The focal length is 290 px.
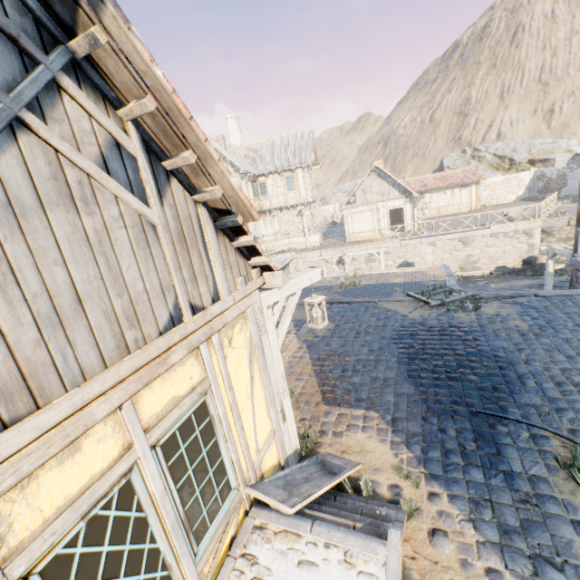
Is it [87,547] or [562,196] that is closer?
[87,547]

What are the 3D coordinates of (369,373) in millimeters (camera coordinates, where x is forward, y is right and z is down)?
(6652, 1819, 1923)

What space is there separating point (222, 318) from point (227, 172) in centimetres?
143

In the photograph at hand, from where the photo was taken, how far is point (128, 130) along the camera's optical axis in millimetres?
2211

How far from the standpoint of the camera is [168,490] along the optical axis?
2.36m

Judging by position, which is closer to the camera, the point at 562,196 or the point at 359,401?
the point at 359,401

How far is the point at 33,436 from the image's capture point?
155 centimetres

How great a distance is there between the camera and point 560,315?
7.61 metres

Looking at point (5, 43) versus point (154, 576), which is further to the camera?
point (154, 576)

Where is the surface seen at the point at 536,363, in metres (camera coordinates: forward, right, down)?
(5.97, 5.09, 1.52)

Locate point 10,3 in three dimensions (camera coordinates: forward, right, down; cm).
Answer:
(159, -154, -158)

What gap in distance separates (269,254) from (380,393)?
2064 centimetres

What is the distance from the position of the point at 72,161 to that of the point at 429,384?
651 cm

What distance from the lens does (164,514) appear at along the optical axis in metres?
2.27

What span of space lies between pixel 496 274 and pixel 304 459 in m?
21.8

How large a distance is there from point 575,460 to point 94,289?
6.03 m

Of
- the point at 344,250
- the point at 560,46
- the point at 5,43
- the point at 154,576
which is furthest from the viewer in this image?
the point at 560,46

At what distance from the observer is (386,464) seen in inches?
173

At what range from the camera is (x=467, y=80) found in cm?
6725

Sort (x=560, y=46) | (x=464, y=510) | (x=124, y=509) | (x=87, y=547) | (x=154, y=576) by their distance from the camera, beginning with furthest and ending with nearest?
(x=560, y=46), (x=464, y=510), (x=154, y=576), (x=124, y=509), (x=87, y=547)

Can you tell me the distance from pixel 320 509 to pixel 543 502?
274 centimetres

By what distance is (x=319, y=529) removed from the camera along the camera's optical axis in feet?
9.81

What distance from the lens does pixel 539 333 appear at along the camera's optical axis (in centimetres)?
702
